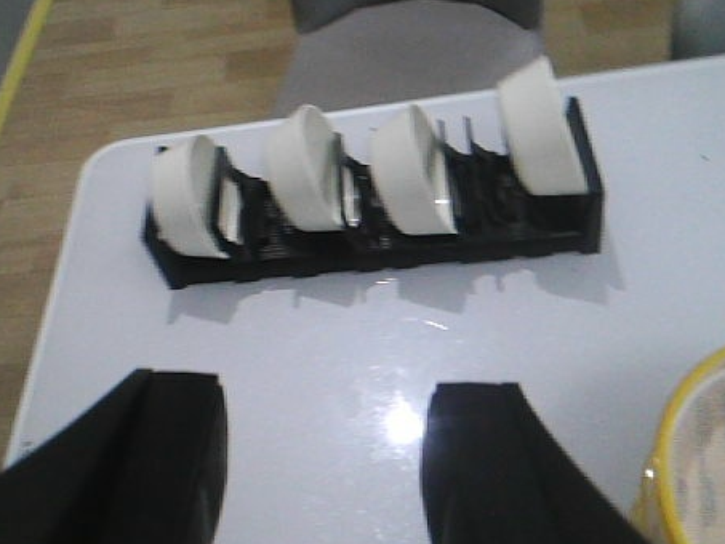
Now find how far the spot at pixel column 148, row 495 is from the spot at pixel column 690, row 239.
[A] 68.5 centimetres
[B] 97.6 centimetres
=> [A]
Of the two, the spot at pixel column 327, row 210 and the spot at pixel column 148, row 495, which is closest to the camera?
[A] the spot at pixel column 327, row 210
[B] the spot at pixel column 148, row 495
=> [B]
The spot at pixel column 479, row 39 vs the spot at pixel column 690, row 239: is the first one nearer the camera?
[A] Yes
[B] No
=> [B]
